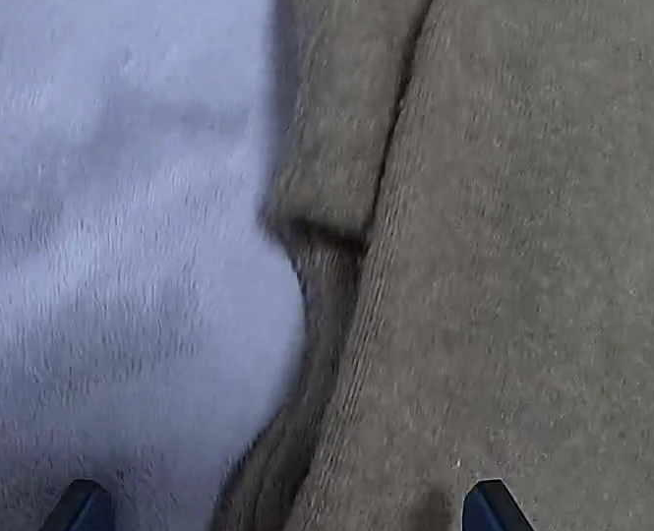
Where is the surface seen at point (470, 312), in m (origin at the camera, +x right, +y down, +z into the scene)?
(0.033, 0.010, 0.137)

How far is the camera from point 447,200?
0.139m

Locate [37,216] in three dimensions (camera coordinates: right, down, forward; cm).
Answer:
(-5.7, -1.1, 11.0)

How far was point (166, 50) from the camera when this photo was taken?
128mm

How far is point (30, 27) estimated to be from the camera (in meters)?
0.116

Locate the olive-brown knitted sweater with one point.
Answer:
[577, 250]

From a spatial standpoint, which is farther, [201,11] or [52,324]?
[201,11]

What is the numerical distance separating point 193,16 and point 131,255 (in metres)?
0.060

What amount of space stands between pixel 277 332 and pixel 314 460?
0.028m

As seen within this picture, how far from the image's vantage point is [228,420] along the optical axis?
0.118 m

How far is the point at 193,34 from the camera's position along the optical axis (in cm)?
13.2

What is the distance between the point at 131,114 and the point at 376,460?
0.089m

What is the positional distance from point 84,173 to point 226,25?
5.1cm

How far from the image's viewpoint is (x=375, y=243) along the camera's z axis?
0.130 meters

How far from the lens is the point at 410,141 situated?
0.451 ft

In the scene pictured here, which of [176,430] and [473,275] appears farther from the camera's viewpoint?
[473,275]

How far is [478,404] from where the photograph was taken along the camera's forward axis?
5.25 inches
